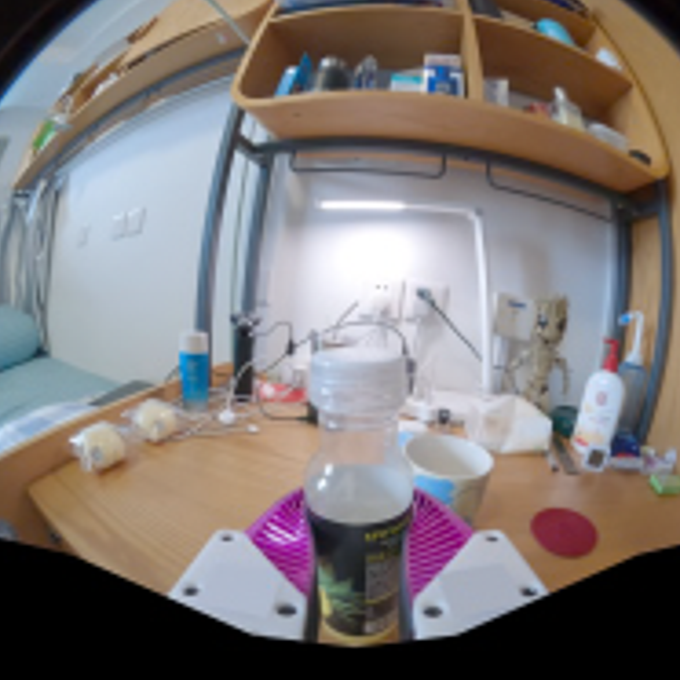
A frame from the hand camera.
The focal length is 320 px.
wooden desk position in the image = (202, 491)
